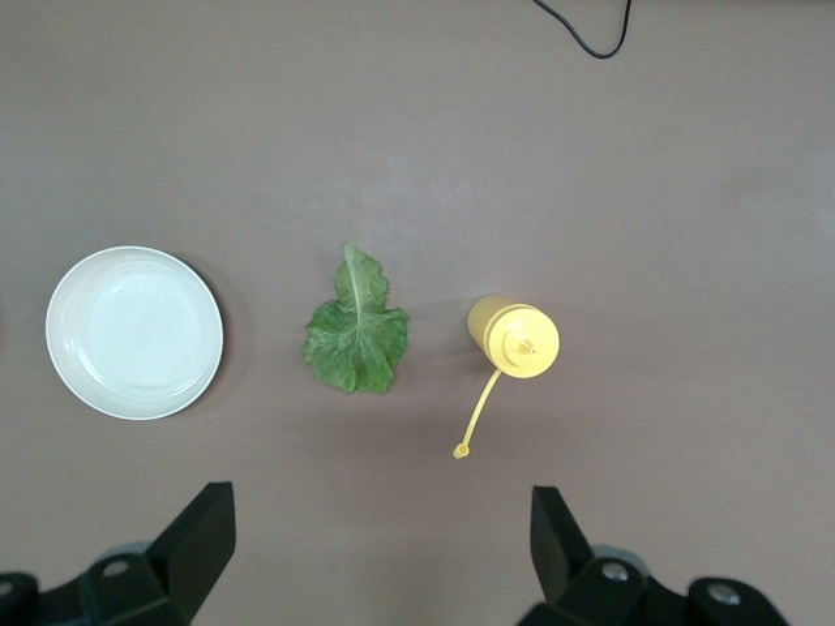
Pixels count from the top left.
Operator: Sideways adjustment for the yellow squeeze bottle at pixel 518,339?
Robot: Right: 0.095m
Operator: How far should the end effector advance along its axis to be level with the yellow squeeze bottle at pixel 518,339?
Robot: 0.259m
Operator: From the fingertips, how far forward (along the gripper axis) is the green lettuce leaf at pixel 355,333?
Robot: 0.419m
